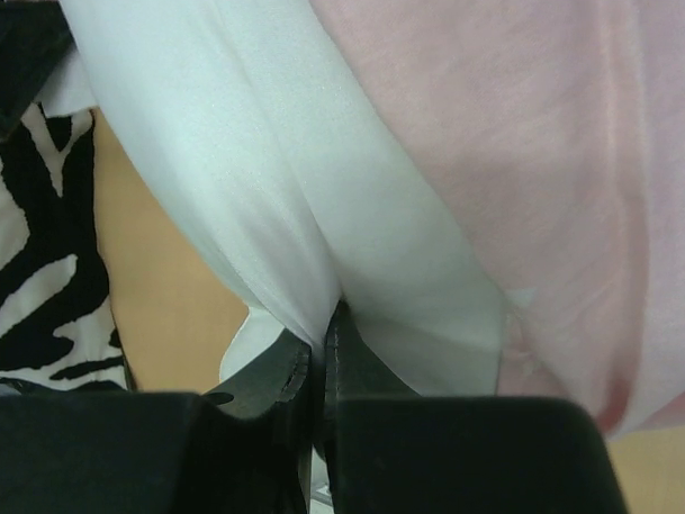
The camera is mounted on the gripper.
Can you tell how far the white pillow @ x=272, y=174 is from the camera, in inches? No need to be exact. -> 4 inches.
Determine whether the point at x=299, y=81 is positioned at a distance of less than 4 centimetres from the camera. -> No.
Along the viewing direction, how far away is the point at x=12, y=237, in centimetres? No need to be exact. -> 43 centimetres.
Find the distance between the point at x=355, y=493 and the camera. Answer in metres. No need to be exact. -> 0.03 metres.
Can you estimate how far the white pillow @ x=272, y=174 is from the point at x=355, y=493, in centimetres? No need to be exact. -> 9 centimetres.
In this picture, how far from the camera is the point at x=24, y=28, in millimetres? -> 223 millimetres.
